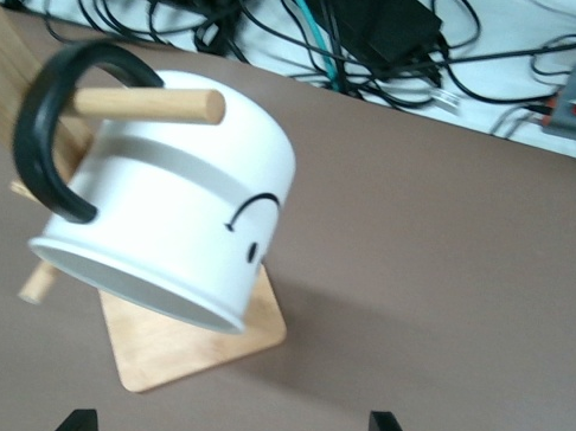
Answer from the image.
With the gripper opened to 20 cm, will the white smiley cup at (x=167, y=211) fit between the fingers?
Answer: Yes
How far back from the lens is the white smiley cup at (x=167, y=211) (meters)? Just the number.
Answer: 0.166
